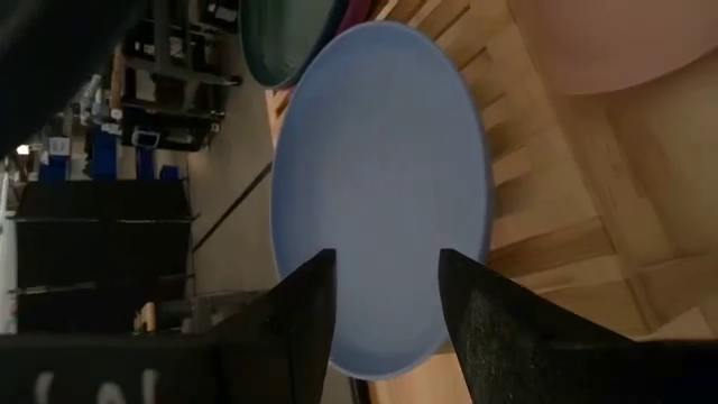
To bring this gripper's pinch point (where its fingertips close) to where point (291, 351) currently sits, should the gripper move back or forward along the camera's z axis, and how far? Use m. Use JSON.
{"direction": "back", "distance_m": 0.053}

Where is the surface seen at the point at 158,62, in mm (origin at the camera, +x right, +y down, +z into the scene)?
(-2015, -1425, 3567)

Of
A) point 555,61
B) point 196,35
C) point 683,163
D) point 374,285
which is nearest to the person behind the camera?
point 374,285

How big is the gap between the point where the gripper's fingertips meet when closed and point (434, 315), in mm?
75

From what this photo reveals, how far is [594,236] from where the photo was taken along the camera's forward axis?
0.441ft

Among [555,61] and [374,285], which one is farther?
[555,61]

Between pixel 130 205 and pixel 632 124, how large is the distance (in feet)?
14.563

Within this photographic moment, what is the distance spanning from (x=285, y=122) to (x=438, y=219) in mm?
142

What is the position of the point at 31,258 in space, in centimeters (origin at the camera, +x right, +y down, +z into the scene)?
(-294.5, 46.9, 320.5)

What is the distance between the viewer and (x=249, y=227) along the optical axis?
3.080m

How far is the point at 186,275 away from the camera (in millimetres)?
3942

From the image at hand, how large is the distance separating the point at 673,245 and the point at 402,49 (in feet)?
0.764

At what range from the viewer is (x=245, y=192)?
328.2cm

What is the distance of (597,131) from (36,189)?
4508mm

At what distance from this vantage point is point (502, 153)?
0.166 m

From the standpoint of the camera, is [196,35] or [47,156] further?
[196,35]

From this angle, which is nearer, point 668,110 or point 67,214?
point 668,110

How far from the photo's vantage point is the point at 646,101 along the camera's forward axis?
0.878 ft

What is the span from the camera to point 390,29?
7.15 inches

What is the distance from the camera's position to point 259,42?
1.115 feet

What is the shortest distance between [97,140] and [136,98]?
0.652m

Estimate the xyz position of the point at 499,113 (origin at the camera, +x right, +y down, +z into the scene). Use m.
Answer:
(0.064, -0.043, 0.167)

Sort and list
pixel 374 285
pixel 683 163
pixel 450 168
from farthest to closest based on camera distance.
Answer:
pixel 683 163
pixel 374 285
pixel 450 168

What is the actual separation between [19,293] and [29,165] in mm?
1268

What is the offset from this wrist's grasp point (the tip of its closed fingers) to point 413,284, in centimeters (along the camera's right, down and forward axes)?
(1.7, 2.2, 8.1)

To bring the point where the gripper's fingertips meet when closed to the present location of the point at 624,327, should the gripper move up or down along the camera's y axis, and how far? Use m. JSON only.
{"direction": "down", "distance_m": 0.023}

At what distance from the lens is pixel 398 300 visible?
198 millimetres
